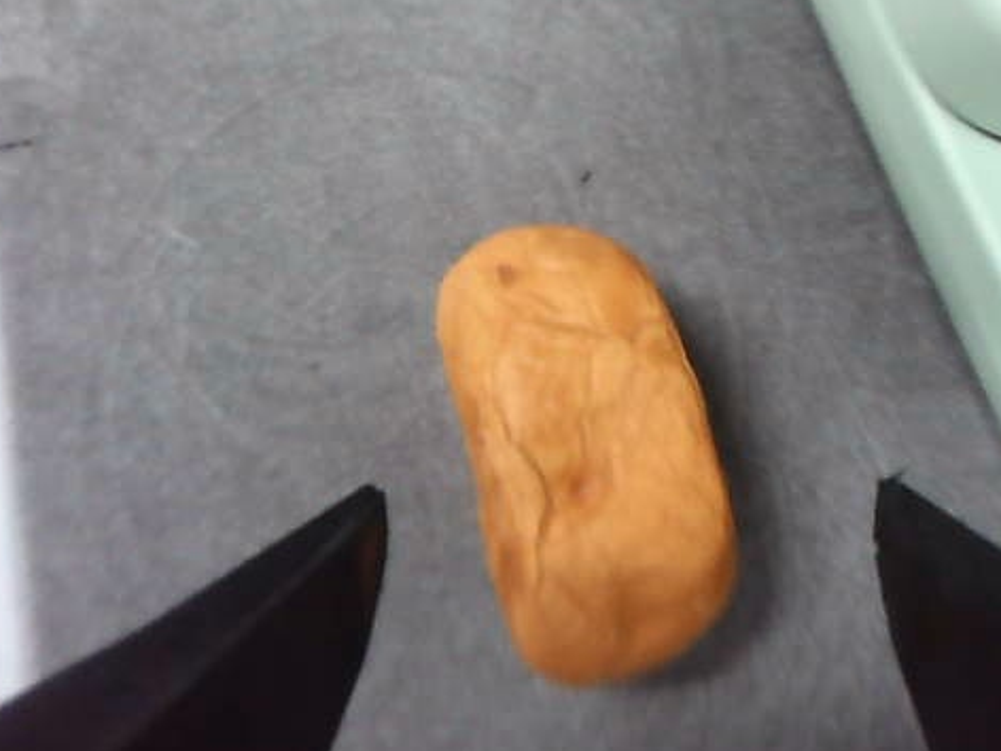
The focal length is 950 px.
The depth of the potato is 17.5 cm.
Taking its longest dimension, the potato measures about 8.9 cm.
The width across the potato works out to 4.5 cm.
